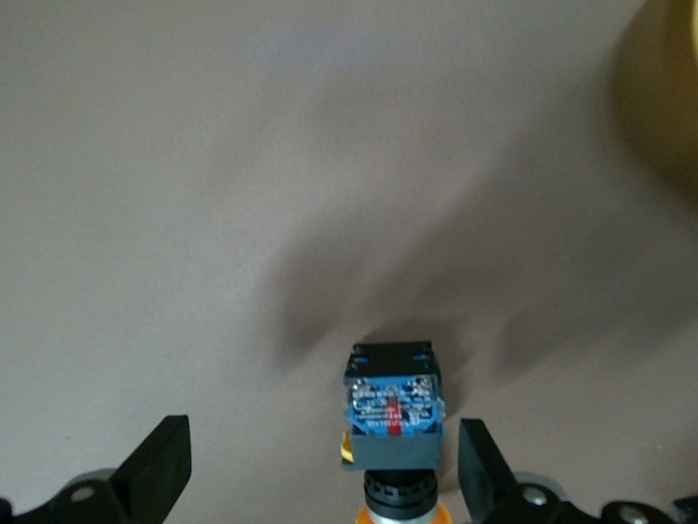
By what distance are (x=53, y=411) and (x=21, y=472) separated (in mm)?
41

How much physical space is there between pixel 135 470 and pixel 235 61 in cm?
13.3

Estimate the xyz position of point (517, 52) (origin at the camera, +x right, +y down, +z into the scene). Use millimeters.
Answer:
(56, -70, 150)

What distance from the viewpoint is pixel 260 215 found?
0.574 ft

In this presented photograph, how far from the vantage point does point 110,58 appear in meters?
0.17

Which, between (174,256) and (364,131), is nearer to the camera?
(364,131)

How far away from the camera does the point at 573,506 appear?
0.10 meters

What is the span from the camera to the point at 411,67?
0.510ft

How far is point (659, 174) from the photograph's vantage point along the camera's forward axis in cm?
15.3

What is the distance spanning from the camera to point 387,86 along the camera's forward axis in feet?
0.52

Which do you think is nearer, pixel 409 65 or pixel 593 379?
pixel 409 65

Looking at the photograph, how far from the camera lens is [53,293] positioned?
0.19 meters

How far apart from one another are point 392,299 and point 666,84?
117mm

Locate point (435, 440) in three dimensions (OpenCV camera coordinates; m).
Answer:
(0.028, 0.059, 0.149)

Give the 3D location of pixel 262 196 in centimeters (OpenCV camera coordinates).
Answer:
(-3.2, -2.5, 17.3)

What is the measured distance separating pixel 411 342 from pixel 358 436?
42 mm

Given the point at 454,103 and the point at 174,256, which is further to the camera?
the point at 174,256

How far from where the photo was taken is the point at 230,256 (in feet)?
0.59

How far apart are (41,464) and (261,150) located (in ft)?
0.60

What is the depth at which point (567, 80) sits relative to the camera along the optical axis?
0.492 feet
